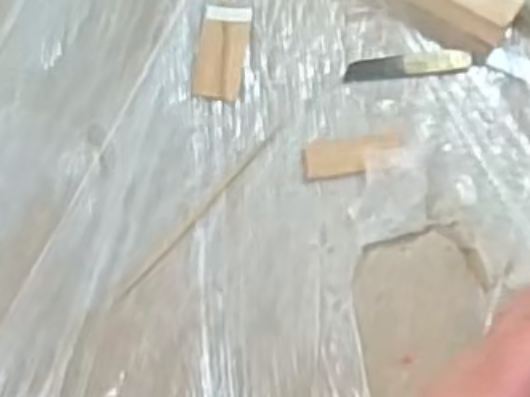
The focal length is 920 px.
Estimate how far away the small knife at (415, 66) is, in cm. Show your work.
Edge pixels: (344, 73), (472, 58)
Physical size across the view: about 9.3 cm
Apparent size = sqrt((472 - 344)^2 + (73 - 58)^2) = 129 px
Depth = focal length * physical size / apparent size = 920 * 9.3 / 129 = 66.3 cm
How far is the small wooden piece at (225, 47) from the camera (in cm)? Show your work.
Edge pixels: (230, 6), (211, 100)
Physical size across the view: about 6.9 cm
Apparent size = sqrt((230 - 211)^2 + (100 - 6)^2) = 96 px
Depth = focal length * physical size / apparent size = 920 * 6.9 / 96 = 66.1 cm
